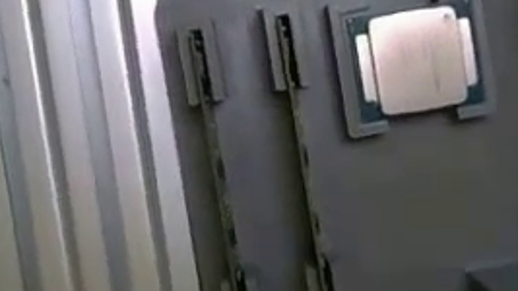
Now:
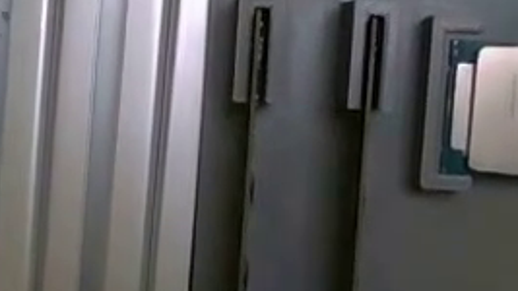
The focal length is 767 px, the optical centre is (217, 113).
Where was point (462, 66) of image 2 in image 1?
[359, 38]
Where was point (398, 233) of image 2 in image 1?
[344, 177]
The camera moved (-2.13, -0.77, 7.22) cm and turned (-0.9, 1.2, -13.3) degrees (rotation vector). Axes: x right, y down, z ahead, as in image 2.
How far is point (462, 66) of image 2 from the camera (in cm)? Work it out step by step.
In image 1: (359, 38)
Lens distortion: small
Without the rotation = (359, 38) rotated by (0.9, -1.2, 13.3) degrees = (358, 59)
Parallax in x = 358 − 462 = -104 px
Pixels from centre = 358 − 217 = 141 px
Depth = (focal length × move right − pixels from centre × move ahead) / parallax = (767 × (-2.13) − 141 × 7.22) / (-104) = (-1633.71 − 1018.02) / (-104) = -2651.73 / (-104) = 25.5 cm
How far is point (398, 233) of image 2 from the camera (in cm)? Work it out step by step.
In image 1: (344, 177)
Lens distortion: small
Without the rotation = (344, 177) rotated by (0.9, -1.2, 13.3) degrees = (311, 190)
Parallax in x = 311 − 398 = -87 px
Pixels from centre = 311 − 217 = 94 px
Depth = (focal length × move right − pixels from centre × move ahead) / parallax = (767 × (-2.13) − 94 × 7.22) / (-87) = (-1633.71 − 678.68) / (-87) = -2312.39 / (-87) = 26.6 cm
